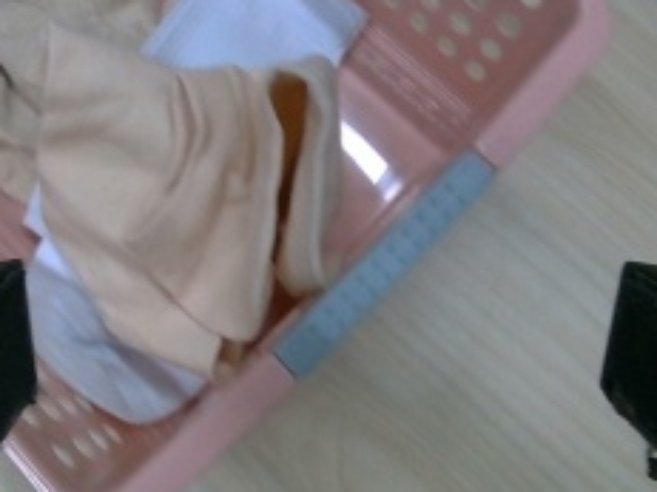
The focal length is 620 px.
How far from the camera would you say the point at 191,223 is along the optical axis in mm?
205

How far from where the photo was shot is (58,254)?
0.739 feet

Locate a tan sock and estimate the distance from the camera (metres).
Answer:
[160,189], 0.203 metres

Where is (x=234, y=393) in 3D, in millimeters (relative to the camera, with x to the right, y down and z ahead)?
(-24, 38, 157)

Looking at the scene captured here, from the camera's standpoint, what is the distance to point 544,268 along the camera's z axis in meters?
0.26

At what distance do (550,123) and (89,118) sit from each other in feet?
0.63

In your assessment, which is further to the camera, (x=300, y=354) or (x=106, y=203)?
(x=106, y=203)

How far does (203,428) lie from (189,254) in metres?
0.07

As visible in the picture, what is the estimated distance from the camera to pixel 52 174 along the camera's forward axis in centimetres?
20.1

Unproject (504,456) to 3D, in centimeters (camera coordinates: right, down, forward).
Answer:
(6.7, 8.1, 24.6)

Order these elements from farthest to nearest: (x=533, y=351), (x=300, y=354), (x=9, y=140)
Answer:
(x=533, y=351), (x=9, y=140), (x=300, y=354)

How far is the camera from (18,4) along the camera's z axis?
0.24m

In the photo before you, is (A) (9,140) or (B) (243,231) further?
(A) (9,140)

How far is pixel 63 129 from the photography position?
19.5cm

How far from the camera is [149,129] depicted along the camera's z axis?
19.8cm

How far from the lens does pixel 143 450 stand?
6.96 inches

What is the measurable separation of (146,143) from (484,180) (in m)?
0.11

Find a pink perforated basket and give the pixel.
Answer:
(530,61)

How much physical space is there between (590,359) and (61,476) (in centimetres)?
20.2
